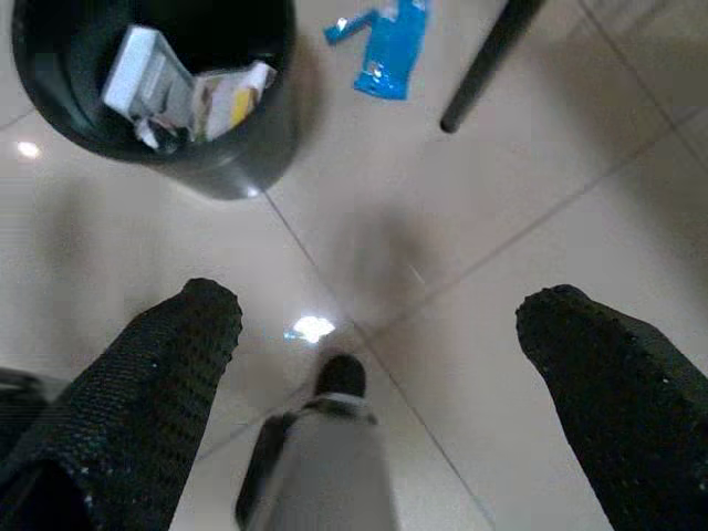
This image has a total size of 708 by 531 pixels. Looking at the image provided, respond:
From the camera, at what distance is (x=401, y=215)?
0.641 metres

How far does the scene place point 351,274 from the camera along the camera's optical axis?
0.636 metres

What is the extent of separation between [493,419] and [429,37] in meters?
0.556

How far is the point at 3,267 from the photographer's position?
62.3 cm

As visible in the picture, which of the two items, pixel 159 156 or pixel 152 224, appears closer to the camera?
pixel 159 156

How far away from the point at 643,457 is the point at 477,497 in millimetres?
636

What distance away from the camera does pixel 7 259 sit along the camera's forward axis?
62.3cm

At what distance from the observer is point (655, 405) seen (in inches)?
2.51

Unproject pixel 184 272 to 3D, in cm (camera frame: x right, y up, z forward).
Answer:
(-24.2, -1.7, 63.2)

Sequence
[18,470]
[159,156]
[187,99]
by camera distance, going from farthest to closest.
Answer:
[187,99] → [159,156] → [18,470]

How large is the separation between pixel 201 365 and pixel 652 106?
0.781 metres

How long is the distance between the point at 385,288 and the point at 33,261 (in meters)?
0.496

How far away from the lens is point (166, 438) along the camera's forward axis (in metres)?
0.067

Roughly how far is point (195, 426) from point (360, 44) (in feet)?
2.208

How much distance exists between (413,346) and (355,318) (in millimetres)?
90

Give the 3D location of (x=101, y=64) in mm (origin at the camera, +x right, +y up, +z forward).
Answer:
(-293, 226, 513)

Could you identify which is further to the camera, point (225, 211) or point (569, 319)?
point (225, 211)

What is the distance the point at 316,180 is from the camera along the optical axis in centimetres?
64.2

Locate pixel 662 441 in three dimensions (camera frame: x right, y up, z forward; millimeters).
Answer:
(42, -25, 62)

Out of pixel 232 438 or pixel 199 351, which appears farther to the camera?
pixel 232 438

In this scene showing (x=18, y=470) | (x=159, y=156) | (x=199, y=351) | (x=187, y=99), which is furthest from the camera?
(x=187, y=99)

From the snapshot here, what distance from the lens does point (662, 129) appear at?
65.7cm

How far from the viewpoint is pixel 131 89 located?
51.7 cm
